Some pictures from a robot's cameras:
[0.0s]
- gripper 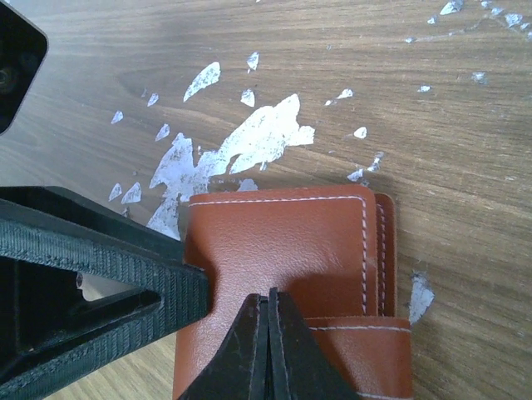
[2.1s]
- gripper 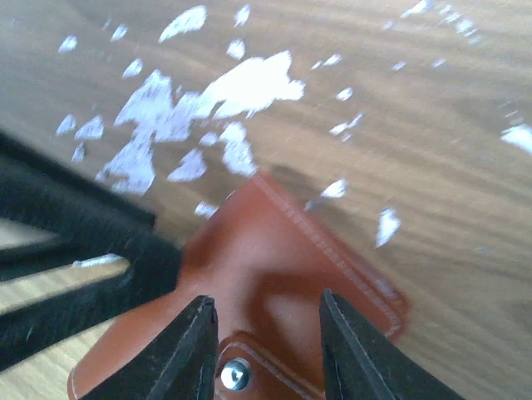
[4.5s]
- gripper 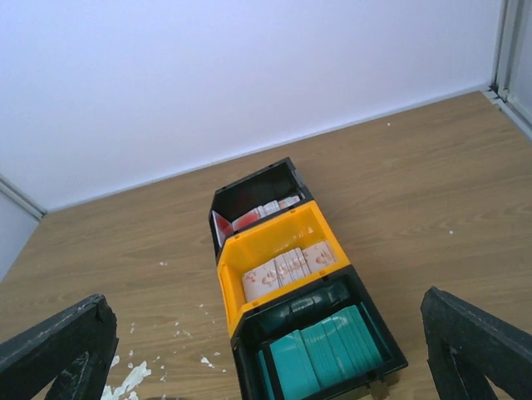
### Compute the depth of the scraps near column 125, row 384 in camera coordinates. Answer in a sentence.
Relative to the camera, the scraps near column 125, row 384 sits at a depth of 46.3 cm.

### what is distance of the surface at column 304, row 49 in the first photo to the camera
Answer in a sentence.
The distance between the lens and the surface at column 304, row 49 in the first photo is 14.0 cm.

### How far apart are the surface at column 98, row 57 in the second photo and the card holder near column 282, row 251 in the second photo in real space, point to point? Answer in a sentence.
The segment joining the surface at column 98, row 57 in the second photo and the card holder near column 282, row 251 in the second photo has a length of 15.3 cm.

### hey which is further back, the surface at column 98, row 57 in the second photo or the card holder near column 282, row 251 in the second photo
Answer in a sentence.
For the surface at column 98, row 57 in the second photo versus the card holder near column 282, row 251 in the second photo, the deeper object is the surface at column 98, row 57 in the second photo.

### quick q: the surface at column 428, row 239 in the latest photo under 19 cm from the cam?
No

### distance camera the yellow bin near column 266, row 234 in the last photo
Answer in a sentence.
The camera is separated from the yellow bin near column 266, row 234 in the last photo by 47.4 cm.

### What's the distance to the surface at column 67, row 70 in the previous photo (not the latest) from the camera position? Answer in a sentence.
The z-distance from the camera to the surface at column 67, row 70 in the previous photo (not the latest) is 18.1 cm.

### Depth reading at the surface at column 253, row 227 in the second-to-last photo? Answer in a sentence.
The surface at column 253, row 227 in the second-to-last photo has a depth from the camera of 11.5 cm.

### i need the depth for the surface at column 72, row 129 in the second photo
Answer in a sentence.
The camera is separated from the surface at column 72, row 129 in the second photo by 17.0 cm.

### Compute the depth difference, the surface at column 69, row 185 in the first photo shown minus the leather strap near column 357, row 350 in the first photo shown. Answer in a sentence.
Relative to the camera, the surface at column 69, row 185 in the first photo shown is deeper than the leather strap near column 357, row 350 in the first photo shown by 13.8 cm.

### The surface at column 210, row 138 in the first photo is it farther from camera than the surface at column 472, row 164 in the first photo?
Yes

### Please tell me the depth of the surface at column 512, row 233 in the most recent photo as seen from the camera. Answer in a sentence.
Along the camera's viewing axis, the surface at column 512, row 233 in the most recent photo is 41.5 cm out.

